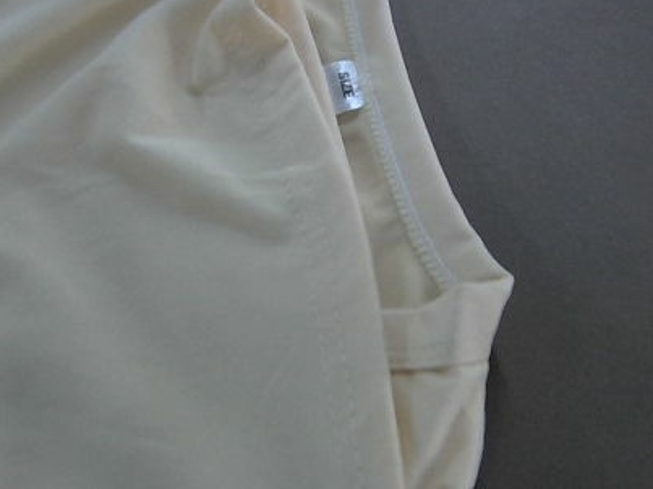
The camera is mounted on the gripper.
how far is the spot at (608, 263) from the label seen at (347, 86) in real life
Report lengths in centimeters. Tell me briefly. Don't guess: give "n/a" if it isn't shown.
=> I get 9.9 centimeters.
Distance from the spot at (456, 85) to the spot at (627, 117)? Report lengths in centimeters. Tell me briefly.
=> I'd say 5.4 centimeters.
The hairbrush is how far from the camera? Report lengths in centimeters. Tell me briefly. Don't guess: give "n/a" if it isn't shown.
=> n/a
